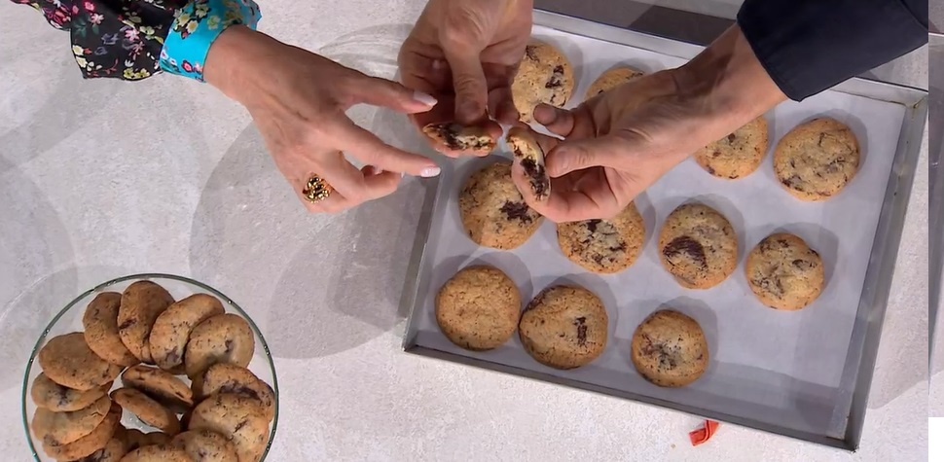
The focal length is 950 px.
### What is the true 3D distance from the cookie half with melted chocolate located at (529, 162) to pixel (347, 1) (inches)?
~12.7 inches.

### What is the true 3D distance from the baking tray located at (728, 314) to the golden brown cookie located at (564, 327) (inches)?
~6.2 inches.

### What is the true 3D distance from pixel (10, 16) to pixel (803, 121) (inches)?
~29.6 inches.

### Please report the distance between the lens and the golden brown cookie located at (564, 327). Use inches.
~33.7 inches.

